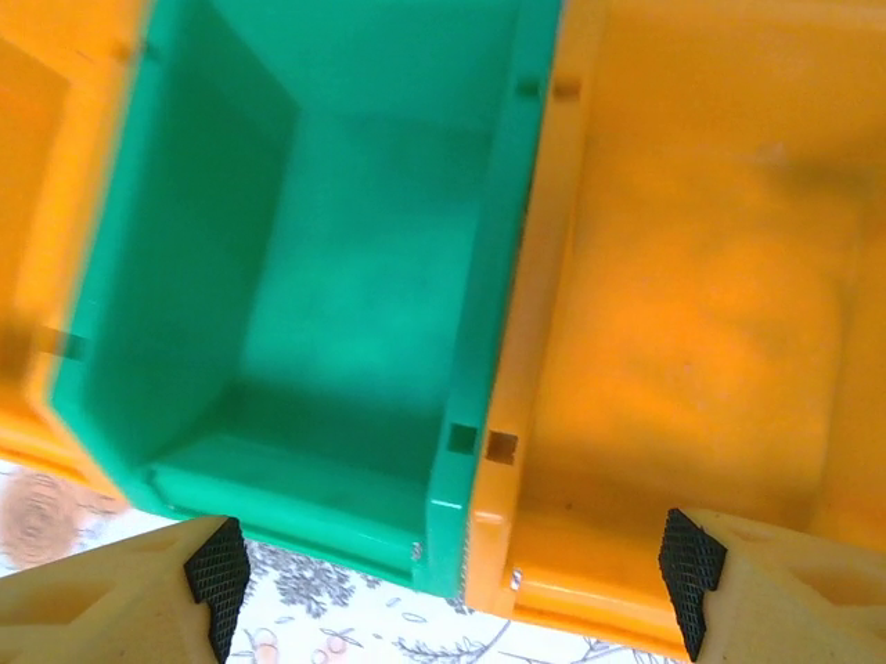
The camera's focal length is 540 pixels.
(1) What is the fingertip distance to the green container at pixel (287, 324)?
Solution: 150 millimeters
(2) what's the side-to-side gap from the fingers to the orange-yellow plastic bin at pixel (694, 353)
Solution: 89 millimeters to the right
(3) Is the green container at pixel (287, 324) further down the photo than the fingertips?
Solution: no
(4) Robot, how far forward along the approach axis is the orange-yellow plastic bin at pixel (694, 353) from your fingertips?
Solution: 103 millimeters
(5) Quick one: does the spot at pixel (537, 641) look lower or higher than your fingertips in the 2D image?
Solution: lower
